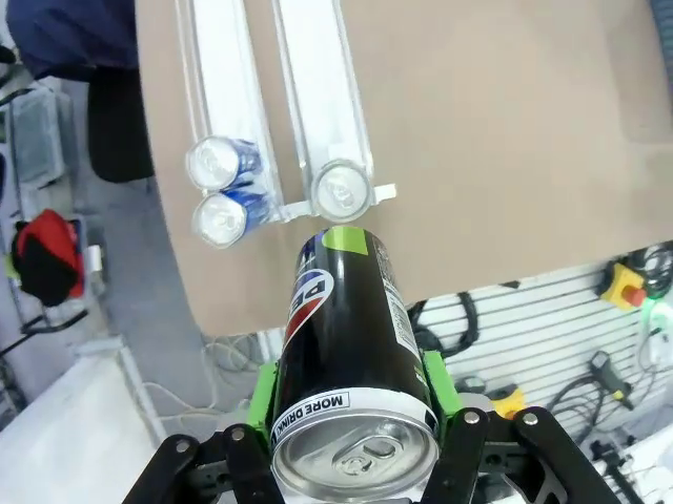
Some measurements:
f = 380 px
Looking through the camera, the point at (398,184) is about 481 millimeters away.
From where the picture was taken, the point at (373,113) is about 458 millimeters away.
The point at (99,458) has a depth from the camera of 1198 millimeters.
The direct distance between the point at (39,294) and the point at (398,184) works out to 1484 millimeters.
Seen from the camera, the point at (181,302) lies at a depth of 1469 millimeters.
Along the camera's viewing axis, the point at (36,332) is 1347 millimeters out.
